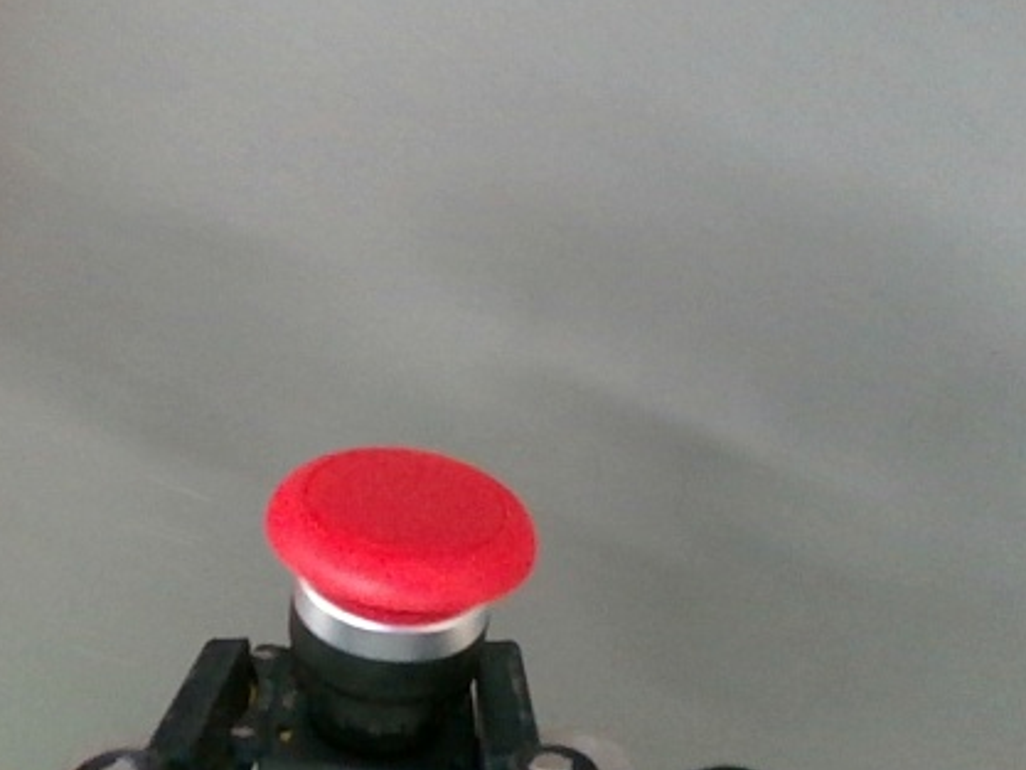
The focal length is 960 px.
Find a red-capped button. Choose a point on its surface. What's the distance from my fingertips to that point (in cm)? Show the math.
Where the fingertips would meet: pixel (363, 735), depth: about 16.4 cm
Red-capped button: pixel (402, 535), depth: about 13.6 cm
Forward = object depth - fingertip depth = 13.6 - 16.4 = -2.8 cm
Right of the fingertips: about 0.7 cm
Down from the fingertips: about -3.9 cm
Total distance = sqrt(forward^2 + right^2 + down^2) = sqrt((-2.8)^2 + 0.7^2 + (-3.9)^2) = 4.9 cm
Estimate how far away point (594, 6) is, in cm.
23.8
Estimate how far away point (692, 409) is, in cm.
27.6
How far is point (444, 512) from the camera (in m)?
0.144
